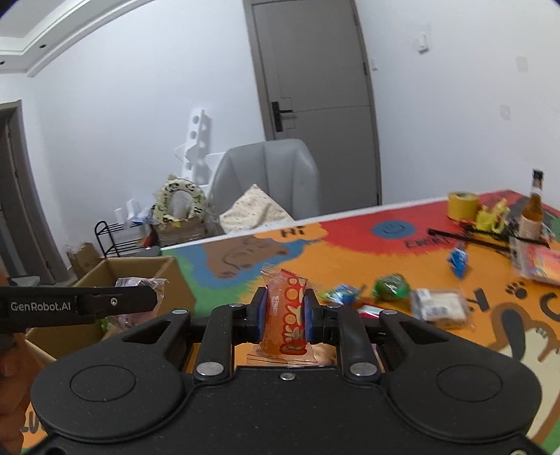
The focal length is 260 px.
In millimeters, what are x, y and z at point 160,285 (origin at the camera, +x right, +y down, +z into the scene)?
(-93, 40, 173)

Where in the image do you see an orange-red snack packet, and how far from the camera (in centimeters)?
(287, 312), 12.4 centimeters

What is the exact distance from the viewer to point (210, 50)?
1583 mm

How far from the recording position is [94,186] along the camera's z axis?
1.896 m

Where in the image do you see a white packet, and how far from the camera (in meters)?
(439, 308), 0.256 meters

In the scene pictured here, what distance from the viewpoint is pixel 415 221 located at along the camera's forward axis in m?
0.533

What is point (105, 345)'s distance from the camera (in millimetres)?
56

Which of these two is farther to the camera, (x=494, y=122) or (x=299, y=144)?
(x=299, y=144)

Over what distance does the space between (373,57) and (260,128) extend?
102.9cm

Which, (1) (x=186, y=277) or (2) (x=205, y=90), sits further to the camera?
(2) (x=205, y=90)

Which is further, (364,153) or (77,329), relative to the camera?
(364,153)

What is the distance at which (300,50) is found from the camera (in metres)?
1.633

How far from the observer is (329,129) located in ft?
6.223

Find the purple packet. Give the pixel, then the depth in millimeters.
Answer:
[140, 284], 160 millimeters

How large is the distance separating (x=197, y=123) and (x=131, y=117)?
2.048 feet

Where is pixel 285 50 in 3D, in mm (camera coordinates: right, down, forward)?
(-21, -1353, 1626)

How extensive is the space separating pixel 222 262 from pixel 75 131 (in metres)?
2.367

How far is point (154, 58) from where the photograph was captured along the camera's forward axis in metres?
1.544

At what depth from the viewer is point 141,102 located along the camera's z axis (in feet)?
5.508

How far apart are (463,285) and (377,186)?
1.905 meters
